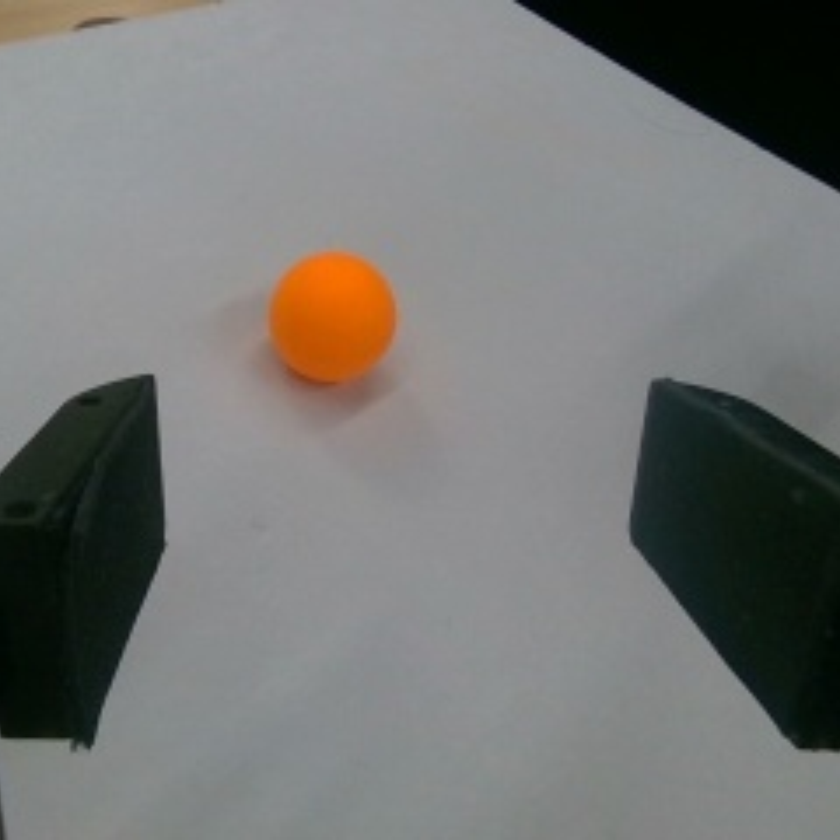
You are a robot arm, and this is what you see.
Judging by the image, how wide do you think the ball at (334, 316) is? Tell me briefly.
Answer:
The breadth of the ball at (334, 316) is about 4.0 centimeters.
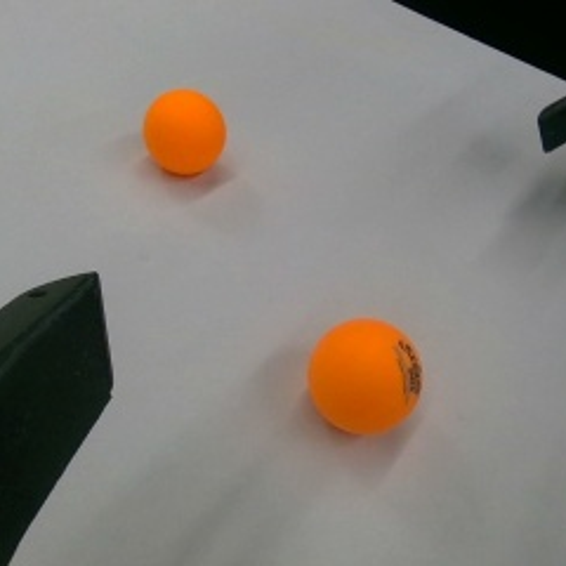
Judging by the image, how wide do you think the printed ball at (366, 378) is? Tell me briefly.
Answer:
The breadth of the printed ball at (366, 378) is about 3.8 centimeters.
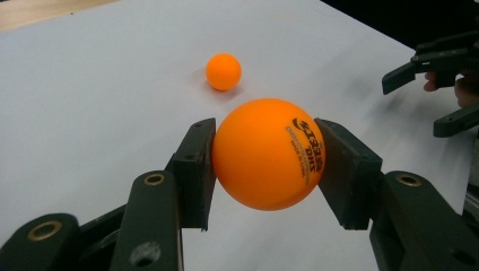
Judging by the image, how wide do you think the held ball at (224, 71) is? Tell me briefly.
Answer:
The breadth of the held ball at (224, 71) is about 3.8 centimeters.
